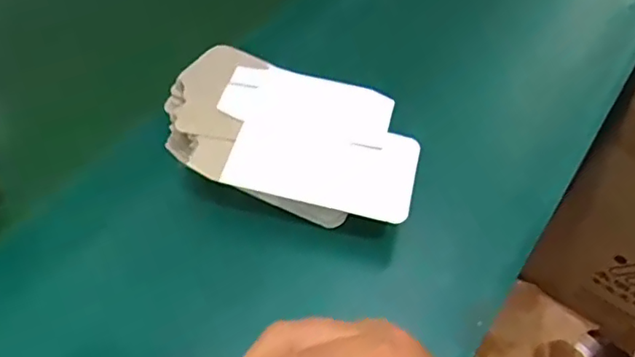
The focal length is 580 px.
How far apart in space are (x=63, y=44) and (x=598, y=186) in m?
0.835

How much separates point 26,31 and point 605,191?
2.918 feet

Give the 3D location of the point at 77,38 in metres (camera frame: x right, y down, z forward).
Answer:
(-0.307, -0.178, 0.741)

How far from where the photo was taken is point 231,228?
54.6 cm

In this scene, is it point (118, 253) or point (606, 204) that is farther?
point (606, 204)

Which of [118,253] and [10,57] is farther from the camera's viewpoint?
[10,57]

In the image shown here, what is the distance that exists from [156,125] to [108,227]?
11.0 centimetres

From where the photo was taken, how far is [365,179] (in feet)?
1.490

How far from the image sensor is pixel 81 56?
0.748 meters

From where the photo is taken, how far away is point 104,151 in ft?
1.849

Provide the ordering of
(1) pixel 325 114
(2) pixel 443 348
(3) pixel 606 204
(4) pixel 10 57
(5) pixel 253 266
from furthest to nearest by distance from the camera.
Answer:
(3) pixel 606 204 > (4) pixel 10 57 > (5) pixel 253 266 > (1) pixel 325 114 > (2) pixel 443 348

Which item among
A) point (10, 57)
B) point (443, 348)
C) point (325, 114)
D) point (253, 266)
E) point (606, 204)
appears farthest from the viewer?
point (606, 204)

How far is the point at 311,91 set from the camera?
19.86 inches

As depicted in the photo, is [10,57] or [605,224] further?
[605,224]

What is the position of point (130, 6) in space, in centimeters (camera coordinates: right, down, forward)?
(-24.1, -22.2, 74.7)

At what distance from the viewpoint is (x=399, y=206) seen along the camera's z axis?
436 millimetres

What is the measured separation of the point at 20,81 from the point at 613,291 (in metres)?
1.027

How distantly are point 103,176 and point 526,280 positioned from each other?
2.999 feet

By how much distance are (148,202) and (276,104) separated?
0.165m

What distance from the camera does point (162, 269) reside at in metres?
0.545

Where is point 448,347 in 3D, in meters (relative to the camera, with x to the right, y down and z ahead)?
(0.098, 0.127, 0.436)

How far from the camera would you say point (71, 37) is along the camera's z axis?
73.9 centimetres

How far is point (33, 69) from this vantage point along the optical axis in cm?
73.1
